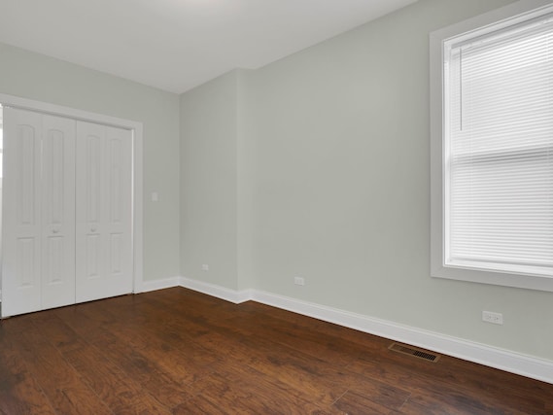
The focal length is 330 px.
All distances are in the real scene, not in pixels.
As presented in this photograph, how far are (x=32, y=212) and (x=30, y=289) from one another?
86cm

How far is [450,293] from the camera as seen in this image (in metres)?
2.59

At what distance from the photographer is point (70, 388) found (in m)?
2.20

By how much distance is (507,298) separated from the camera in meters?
2.33

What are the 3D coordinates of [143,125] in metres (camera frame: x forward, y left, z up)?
(4.71, 1.87, 1.15)

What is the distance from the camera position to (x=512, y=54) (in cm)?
239

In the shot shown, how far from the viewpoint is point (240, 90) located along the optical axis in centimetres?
417

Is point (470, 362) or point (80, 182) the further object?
point (80, 182)

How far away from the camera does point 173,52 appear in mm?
3783

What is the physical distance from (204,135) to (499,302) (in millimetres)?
3887

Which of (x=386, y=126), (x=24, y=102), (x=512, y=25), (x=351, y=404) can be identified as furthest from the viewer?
(x=24, y=102)

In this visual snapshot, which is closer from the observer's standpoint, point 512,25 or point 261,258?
point 512,25

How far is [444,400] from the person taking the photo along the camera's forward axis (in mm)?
1980

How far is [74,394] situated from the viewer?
2.13 m

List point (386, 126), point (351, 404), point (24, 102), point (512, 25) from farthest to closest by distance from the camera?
point (24, 102), point (386, 126), point (512, 25), point (351, 404)

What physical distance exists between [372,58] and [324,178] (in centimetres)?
122

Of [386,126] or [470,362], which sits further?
[386,126]

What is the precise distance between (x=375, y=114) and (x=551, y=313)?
2.03m

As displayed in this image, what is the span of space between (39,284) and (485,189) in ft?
15.2

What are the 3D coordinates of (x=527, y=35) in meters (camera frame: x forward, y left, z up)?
(2.32, -1.81, 1.24)

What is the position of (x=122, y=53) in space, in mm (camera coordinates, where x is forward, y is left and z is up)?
(3799, 1740, 1744)

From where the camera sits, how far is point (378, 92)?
3014 millimetres

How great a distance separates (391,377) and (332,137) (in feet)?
7.23
